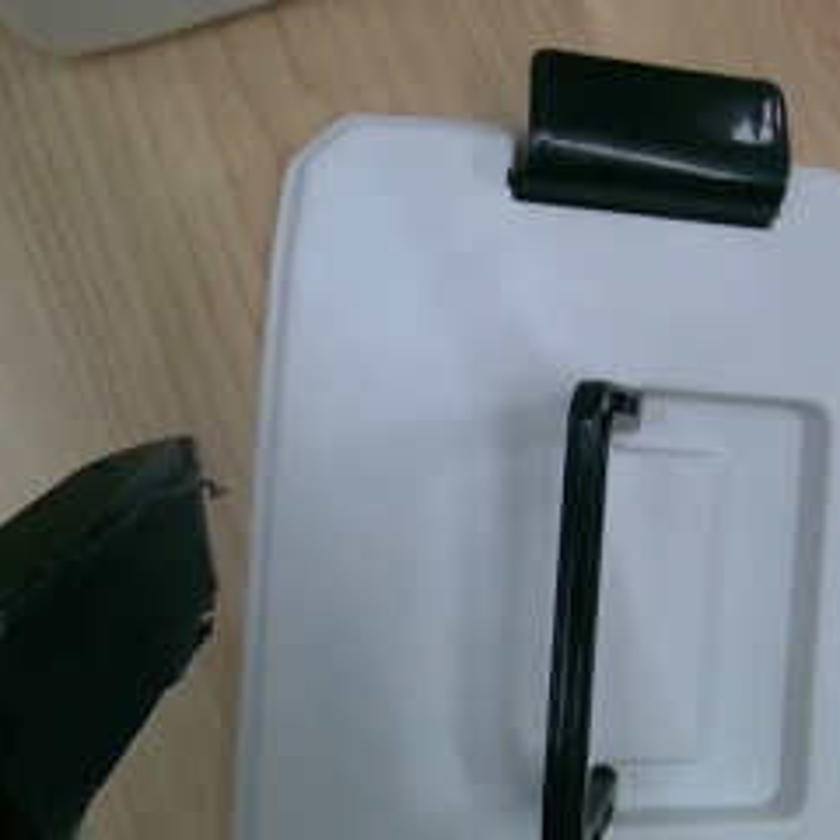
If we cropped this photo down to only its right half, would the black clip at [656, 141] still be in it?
Yes.
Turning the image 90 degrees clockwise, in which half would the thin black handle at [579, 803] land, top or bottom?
Bottom.
